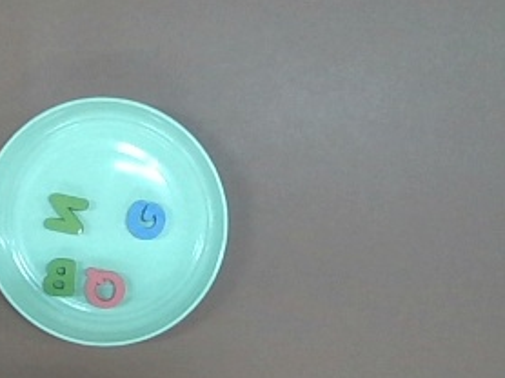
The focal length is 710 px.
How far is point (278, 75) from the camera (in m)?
0.56
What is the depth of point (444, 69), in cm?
56.1
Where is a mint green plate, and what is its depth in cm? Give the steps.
Location: (104, 202)
Opposite edges: (104, 99), (104, 344)
Size in pixels = 344 - 99 = 245 px
True size ≈ 19.7 cm
Distance = focal length * true size / size in pixels = 710 * 19.7 / 245 = 57.1 cm
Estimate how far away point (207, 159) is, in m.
0.55
